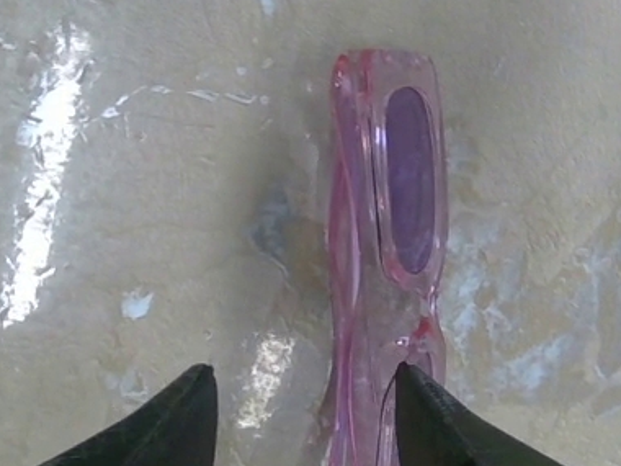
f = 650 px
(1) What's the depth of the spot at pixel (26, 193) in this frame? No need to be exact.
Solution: about 185 mm
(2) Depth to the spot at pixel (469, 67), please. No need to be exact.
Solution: about 195 mm
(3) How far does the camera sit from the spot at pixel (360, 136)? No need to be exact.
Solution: about 165 mm
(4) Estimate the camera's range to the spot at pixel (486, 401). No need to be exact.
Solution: about 215 mm
